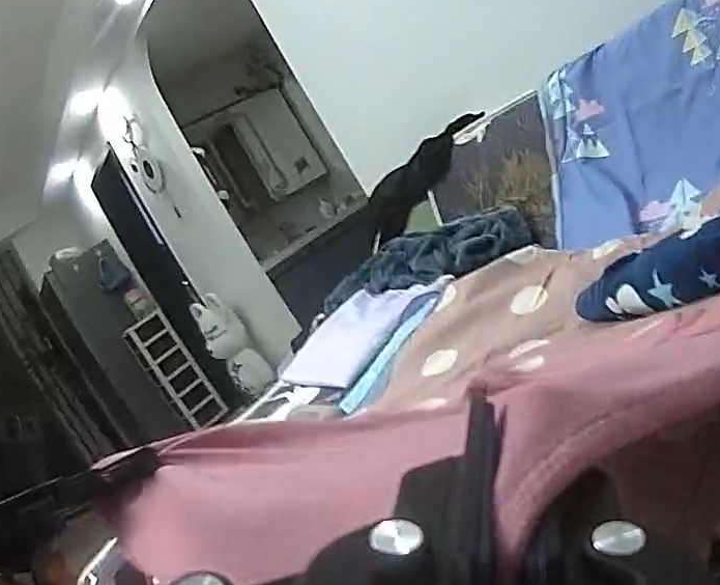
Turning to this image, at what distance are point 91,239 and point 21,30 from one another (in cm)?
244.2

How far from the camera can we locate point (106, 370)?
4.717 metres

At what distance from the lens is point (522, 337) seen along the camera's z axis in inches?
40.66

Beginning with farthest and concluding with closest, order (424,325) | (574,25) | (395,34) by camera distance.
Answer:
(395,34)
(574,25)
(424,325)

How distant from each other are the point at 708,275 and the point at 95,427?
543.3 cm

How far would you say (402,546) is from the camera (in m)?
0.083

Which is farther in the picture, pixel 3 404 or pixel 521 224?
pixel 521 224

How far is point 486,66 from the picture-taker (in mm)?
1781

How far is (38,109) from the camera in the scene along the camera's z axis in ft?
12.645

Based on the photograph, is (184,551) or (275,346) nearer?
(184,551)

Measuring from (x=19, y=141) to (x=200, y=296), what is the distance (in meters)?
1.847

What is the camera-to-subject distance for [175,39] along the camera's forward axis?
11.783 ft

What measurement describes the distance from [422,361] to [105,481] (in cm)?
83.1

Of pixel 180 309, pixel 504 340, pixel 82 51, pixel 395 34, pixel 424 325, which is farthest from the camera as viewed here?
pixel 180 309

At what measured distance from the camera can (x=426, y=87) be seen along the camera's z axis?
78.36 inches

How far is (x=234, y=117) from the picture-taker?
14.492ft

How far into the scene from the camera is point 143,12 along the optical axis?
3.116 m

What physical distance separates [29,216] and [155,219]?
6.670ft

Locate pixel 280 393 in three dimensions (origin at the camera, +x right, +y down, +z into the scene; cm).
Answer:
(-18.4, 22.5, 141.7)

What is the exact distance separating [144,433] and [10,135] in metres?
2.397

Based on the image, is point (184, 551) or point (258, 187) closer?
point (184, 551)

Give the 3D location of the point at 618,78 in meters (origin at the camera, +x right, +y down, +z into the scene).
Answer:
(0.596, -0.506, 1.346)

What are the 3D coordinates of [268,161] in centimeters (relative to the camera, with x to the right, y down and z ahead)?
(-68.4, -93.6, 455.8)
